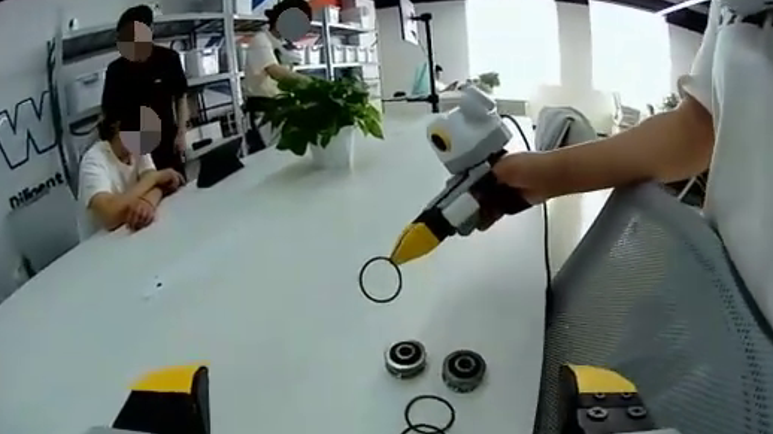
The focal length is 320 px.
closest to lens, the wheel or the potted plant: wheel
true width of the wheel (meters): 0.039
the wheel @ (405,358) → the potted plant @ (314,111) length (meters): 0.756
